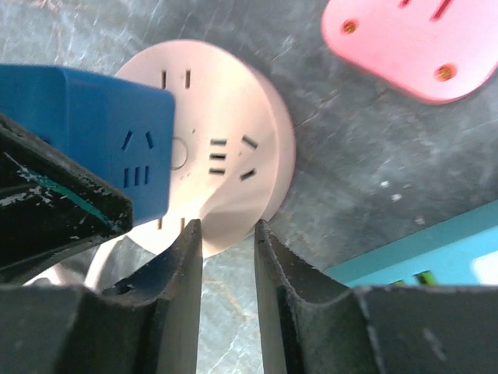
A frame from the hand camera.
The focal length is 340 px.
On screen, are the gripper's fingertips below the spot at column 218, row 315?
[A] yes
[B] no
[B] no

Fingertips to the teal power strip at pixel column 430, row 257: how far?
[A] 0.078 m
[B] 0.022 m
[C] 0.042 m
[A] 0.078 m

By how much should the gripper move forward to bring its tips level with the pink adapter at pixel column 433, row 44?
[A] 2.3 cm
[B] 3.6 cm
[B] 3.6 cm

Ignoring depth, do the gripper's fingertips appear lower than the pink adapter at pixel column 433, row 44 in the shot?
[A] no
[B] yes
[B] yes

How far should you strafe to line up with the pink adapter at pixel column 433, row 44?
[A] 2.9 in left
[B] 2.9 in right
[B] 2.9 in right

